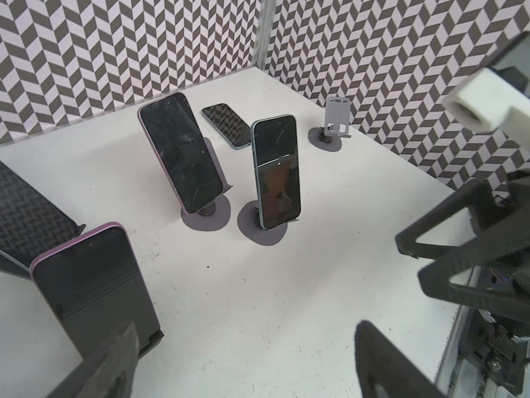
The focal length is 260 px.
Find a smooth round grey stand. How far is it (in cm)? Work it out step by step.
Position in the image: (266, 237)
Opposite edges: (241, 210), (280, 240)
Size in the image = √((280 − 241)² + (240 − 210)²) = 49 px
True size ≈ 8.0 cm
Depth = focal length × true size / size in the image = 260 × 8.0 / 49 = 42.4 cm
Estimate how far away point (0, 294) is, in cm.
32.6
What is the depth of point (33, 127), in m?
0.53
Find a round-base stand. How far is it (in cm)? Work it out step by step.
Position in the image: (210, 219)
Opposite edges: (186, 225), (230, 208)
Size in the image = √((230 − 186)² + (225 − 208)²) = 47 px
True size ≈ 8.0 cm
Depth = focal length × true size / size in the image = 260 × 8.0 / 47 = 44.3 cm
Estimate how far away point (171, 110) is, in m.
0.35
